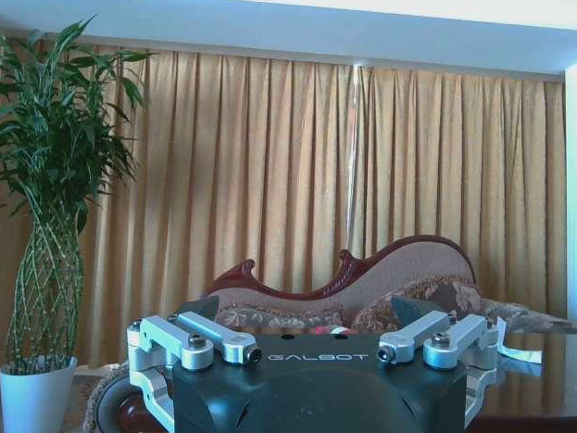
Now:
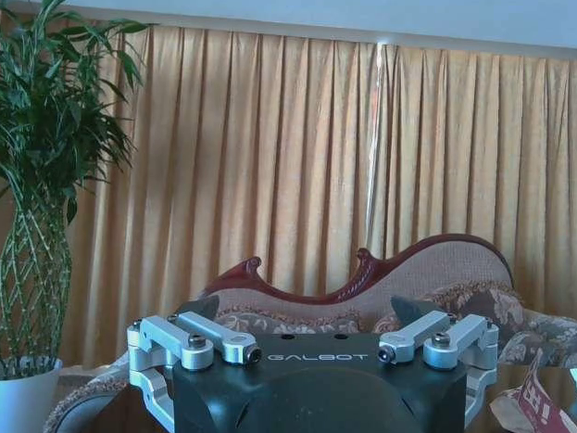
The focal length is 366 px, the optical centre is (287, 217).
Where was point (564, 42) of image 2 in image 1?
[513, 66]
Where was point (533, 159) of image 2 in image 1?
[492, 167]
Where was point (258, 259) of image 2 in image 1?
[253, 261]
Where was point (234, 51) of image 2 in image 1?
[224, 73]
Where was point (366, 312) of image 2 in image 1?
[348, 304]
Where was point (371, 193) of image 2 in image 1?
[351, 200]
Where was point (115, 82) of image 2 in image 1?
[116, 104]
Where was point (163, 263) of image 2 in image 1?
[162, 268]
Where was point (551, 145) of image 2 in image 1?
[508, 154]
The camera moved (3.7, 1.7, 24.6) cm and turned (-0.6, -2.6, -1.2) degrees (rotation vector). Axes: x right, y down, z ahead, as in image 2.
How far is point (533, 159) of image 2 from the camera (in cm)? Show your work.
Match in image 1: (492, 167)
Lens distortion: small
Without the rotation = (492, 167) rotated by (0.6, 2.6, 1.2) degrees = (516, 166)
Parallax in x = 516 - 533 = -17 px
Pixels from centre = 516 - 287 = 229 px
Depth = (focal length · move right - pixels from centre · move ahead) / parallax = (366 · 3.7 - 229 · 24.6) / (-17) = (1354.2 - 5633.4) / (-17) = -4279.2 / (-17) = 251.7 cm
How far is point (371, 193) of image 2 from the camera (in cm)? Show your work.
Match in image 1: (351, 200)
Lens distortion: small
Without the rotation = (351, 200) rotated by (0.6, 2.6, 1.2) degrees = (369, 198)
Parallax in y = 198 - 193 = 5 px, too small to triangulate
Estimated depth ≈ 243.6 cm
